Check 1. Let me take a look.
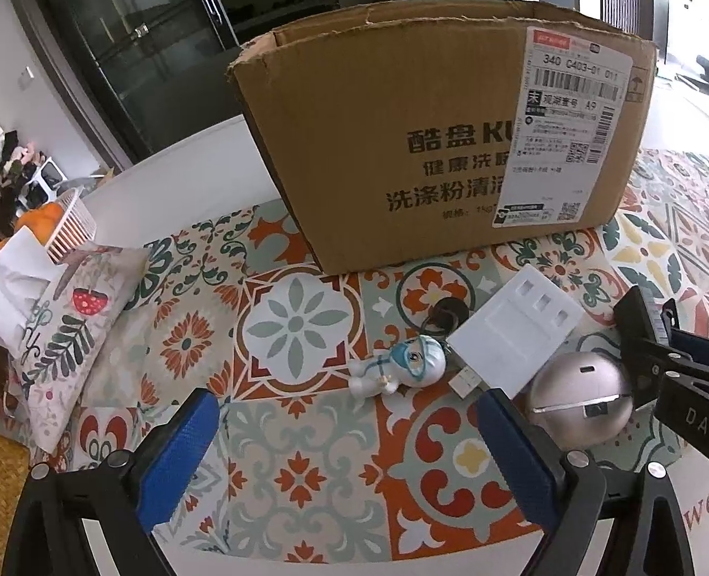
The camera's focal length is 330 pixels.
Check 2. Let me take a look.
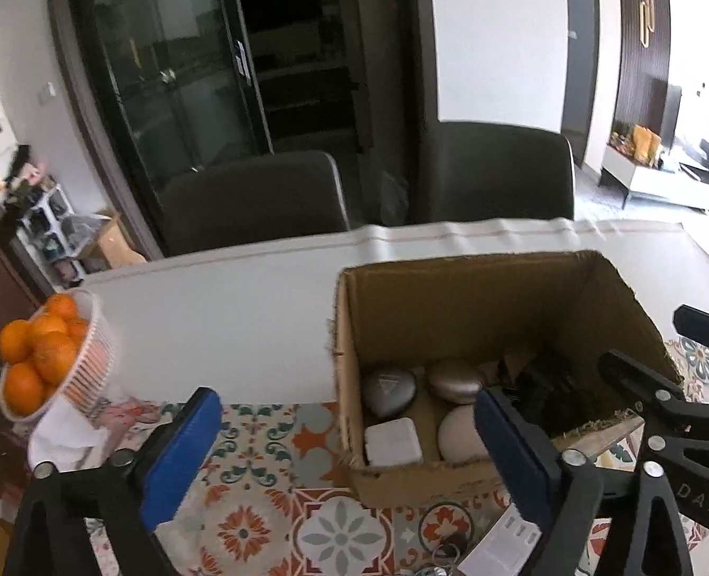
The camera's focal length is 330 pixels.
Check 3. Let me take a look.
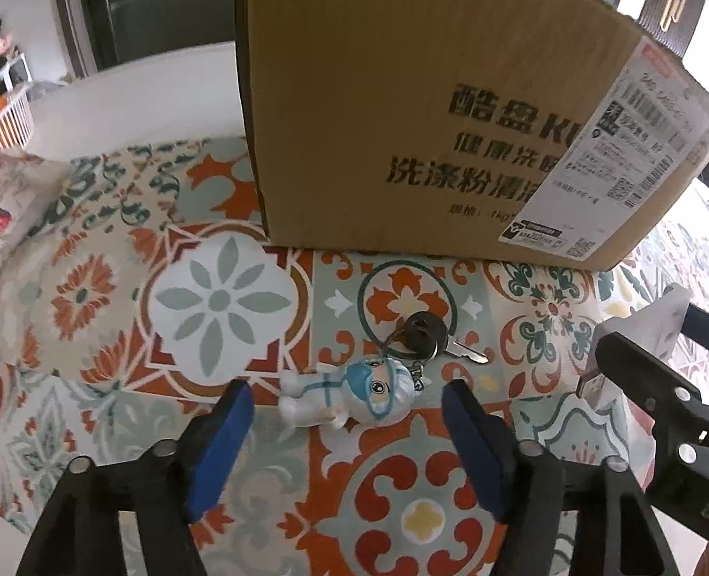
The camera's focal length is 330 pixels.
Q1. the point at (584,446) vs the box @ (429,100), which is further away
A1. The point at (584,446)

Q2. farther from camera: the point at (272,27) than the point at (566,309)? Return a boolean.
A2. False

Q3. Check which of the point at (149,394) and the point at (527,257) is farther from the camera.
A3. The point at (527,257)

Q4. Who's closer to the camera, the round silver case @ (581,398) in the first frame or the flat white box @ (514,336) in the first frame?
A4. The round silver case

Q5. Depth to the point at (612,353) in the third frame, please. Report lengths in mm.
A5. 97mm

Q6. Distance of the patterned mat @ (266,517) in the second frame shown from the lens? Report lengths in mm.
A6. 240mm

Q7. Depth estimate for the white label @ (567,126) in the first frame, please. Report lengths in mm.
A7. 132mm

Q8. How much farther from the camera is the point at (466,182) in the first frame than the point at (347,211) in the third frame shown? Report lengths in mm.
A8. 24mm

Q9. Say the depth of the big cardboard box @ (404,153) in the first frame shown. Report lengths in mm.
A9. 148mm

